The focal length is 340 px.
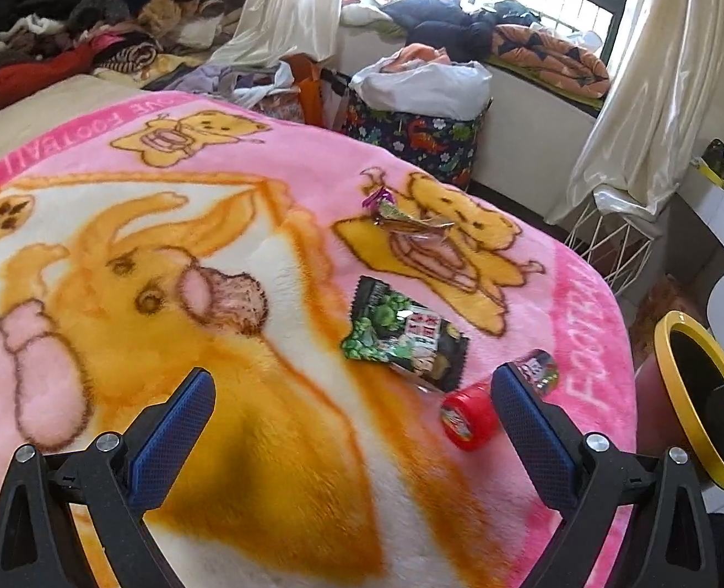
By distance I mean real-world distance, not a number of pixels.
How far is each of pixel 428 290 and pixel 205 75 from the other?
1.257 meters

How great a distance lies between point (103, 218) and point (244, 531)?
0.274m

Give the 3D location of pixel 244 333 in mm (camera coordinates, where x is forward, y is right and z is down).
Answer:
(175, -63, 22)

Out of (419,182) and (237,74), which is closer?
(419,182)

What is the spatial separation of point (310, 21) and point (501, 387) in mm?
1701

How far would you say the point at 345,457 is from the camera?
0.480ft

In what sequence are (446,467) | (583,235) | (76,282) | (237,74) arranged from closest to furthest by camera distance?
(446,467), (76,282), (237,74), (583,235)

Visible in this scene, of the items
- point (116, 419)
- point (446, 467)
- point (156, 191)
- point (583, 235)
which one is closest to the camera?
point (116, 419)

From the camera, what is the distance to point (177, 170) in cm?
30.9

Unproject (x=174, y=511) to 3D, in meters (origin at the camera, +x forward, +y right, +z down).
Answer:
(0.111, -0.082, 0.099)

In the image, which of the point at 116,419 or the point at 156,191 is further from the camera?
the point at 156,191

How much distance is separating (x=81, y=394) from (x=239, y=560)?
0.117 metres

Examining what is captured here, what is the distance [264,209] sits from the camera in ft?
0.937

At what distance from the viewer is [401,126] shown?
1028 millimetres

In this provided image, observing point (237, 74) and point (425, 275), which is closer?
point (425, 275)

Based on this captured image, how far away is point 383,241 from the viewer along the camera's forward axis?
0.285 meters

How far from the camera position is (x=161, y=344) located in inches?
6.55

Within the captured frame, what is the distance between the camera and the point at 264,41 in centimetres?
117.6

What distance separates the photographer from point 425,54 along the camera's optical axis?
94.4cm

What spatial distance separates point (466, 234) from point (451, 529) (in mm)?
268

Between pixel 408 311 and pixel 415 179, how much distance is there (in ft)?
0.721

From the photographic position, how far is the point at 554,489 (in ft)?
0.211

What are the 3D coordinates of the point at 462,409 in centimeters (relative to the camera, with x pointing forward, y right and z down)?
(16.7, 5.3, 6.1)
